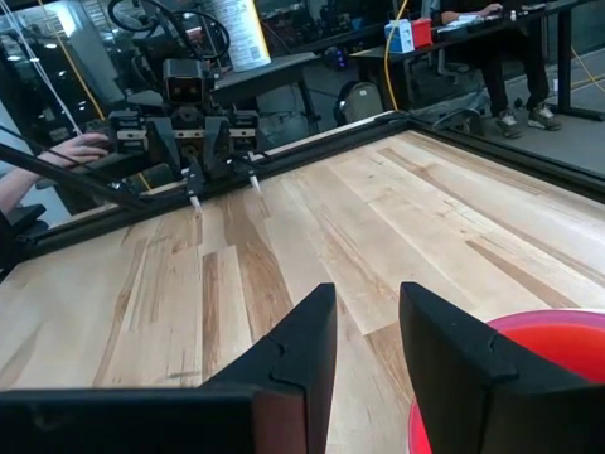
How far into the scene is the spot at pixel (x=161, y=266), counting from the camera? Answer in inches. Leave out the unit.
21.7
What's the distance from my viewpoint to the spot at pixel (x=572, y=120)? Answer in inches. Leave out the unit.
130.3
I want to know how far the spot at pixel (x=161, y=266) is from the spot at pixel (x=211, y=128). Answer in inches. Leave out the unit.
7.6
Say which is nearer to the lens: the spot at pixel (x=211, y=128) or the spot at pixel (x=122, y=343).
spot at pixel (x=122, y=343)
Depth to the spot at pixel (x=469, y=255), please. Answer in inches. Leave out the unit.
15.0
